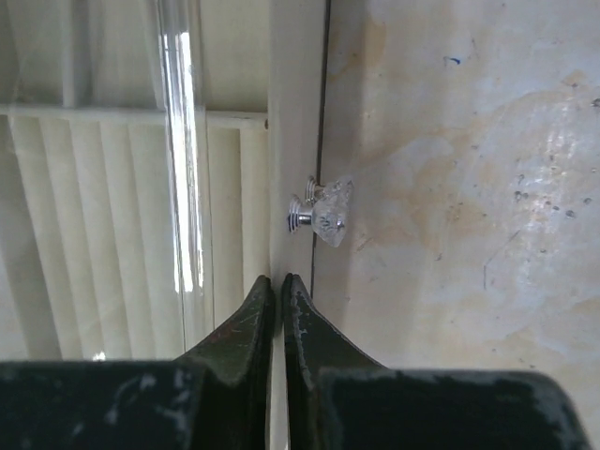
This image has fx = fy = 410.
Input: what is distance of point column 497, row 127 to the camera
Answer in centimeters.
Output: 16
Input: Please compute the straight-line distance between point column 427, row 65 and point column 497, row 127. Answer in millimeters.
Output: 37
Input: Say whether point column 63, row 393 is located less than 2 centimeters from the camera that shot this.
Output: Nope.
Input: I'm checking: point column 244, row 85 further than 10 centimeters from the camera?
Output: Yep.
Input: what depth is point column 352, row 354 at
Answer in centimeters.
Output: 8
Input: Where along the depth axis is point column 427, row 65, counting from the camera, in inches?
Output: 6
